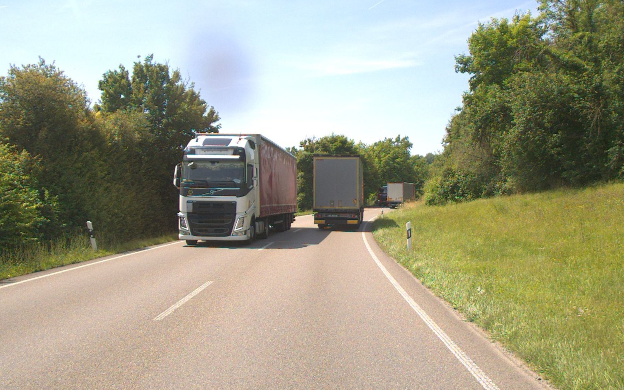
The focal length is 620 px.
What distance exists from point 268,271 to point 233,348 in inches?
288

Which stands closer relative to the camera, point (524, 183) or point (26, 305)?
point (26, 305)

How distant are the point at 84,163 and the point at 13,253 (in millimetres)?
7228

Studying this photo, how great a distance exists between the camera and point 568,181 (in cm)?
4286

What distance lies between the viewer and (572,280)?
1026 cm

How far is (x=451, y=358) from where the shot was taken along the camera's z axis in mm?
6187

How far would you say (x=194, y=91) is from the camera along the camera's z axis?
3440 centimetres

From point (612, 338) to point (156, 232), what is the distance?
24.6 m

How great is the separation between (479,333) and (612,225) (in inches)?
349

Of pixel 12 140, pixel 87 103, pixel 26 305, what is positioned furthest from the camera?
pixel 87 103

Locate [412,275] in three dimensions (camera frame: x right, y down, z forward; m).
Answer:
(2.19, 1.68, 13.59)

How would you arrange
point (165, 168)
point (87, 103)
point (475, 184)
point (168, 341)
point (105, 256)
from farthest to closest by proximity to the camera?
point (475, 184) → point (165, 168) → point (87, 103) → point (105, 256) → point (168, 341)

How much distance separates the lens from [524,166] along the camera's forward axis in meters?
45.4

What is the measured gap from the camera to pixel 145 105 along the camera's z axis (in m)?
31.5

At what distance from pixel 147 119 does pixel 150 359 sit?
27.2 meters

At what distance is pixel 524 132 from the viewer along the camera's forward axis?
113 feet

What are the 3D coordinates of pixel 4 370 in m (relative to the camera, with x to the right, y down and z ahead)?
(-2.81, 1.53, 5.78)

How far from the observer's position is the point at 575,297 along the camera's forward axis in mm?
9351

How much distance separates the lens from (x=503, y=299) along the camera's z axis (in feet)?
30.8

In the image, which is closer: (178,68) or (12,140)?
(12,140)

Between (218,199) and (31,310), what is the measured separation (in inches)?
542

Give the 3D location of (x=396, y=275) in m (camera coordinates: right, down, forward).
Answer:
(1.84, 1.67, 13.52)

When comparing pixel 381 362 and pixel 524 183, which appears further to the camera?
pixel 524 183
